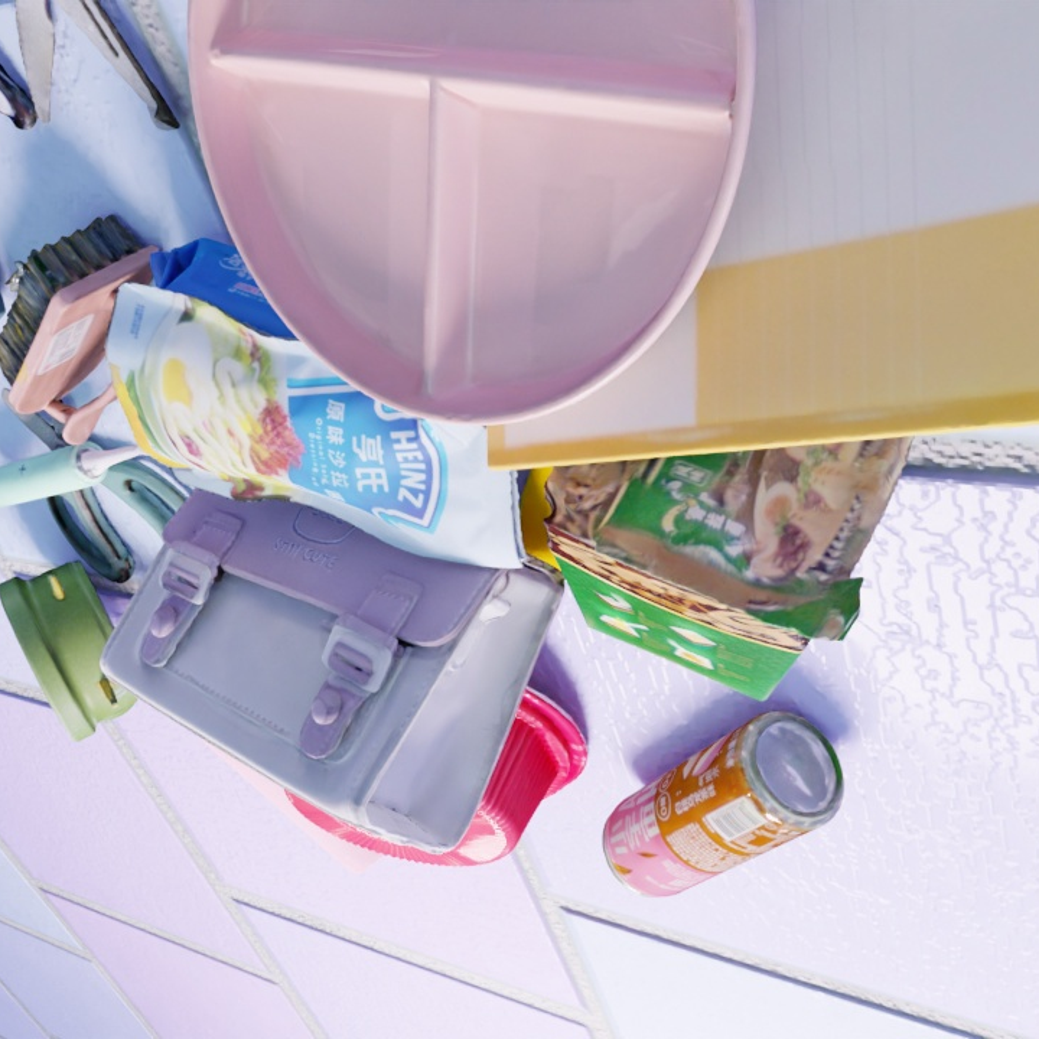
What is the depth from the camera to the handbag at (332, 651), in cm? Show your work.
Edge pixels: (145, 578), (514, 724)
True size across the view ~ 19.2 cm
Size in the image = sqrt((514 - 145)**2 + (724 - 578)**2) = 397 px
Focal length ~ 1320 px
Distance from the camera = focal length * true size / size in the image = 1320 * 19.2 / 397 = 63.8 cm
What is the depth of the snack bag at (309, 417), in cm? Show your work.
Edge pixels: (106, 356), (520, 530)
True size across the view ~ 19.0 cm
Size in the image = sqrt((520 - 106)**2 + (530 - 356)**2) = 449 px
Distance from the camera = focal length * true size / size in the image = 1320 * 19.0 / 449 = 55.9 cm
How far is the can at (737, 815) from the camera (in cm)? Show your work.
Edge pixels: (612, 870), (833, 748)
True size across the view ~ 12.8 cm
Size in the image = sqrt((833 - 612)**2 + (870 - 748)**2) = 252 px
Distance from the camera = focal length * true size / size in the image = 1320 * 12.8 / 252 = 67.0 cm
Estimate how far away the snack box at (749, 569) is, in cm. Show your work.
Edge pixels: (544, 490), (894, 490)
True size across the view ~ 13.3 cm
Size in the image = 894 - 544 = 350 px
Distance from the camera = focal length * true size / size in the image = 1320 * 13.3 / 350 = 50.2 cm
